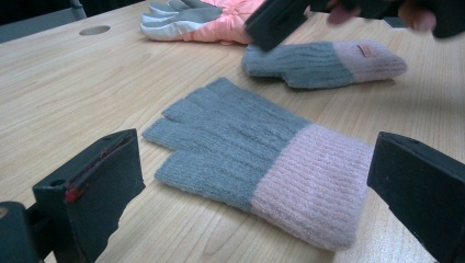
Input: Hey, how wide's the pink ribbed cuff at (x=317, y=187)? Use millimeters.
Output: About 52 mm.
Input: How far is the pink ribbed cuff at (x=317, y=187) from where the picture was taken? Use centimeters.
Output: About 13.1 cm.
